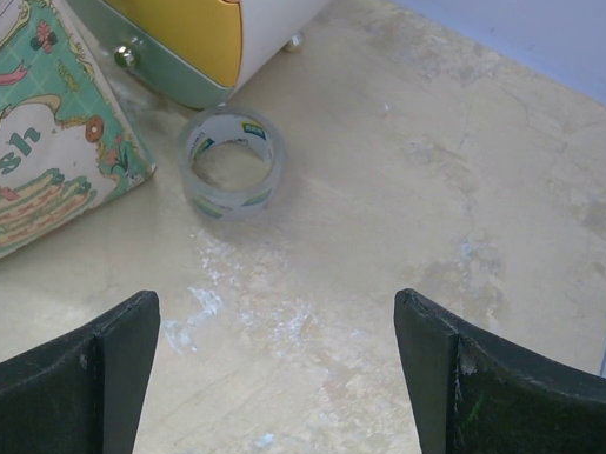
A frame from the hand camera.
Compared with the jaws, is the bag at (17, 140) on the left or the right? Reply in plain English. Relative to the end effector, the bag at (17, 140) falls on the left.
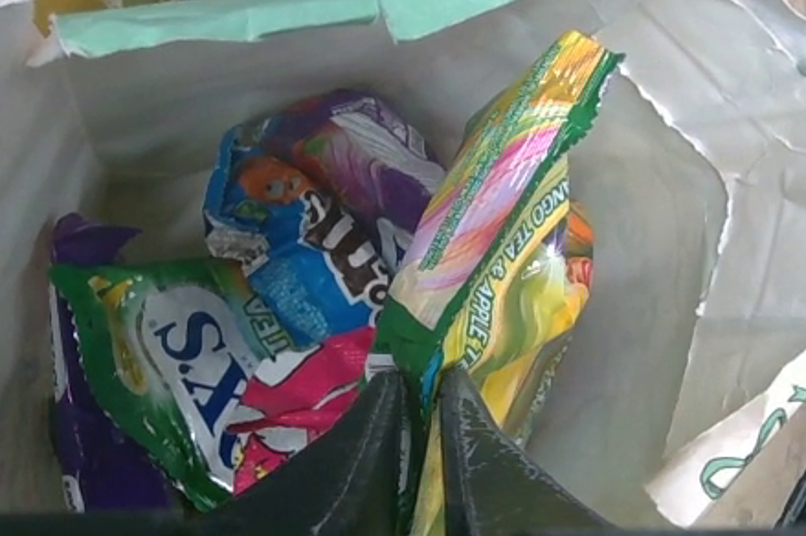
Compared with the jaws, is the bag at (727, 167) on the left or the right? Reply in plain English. Relative to the end effector, the bag at (727, 167) falls on the right.
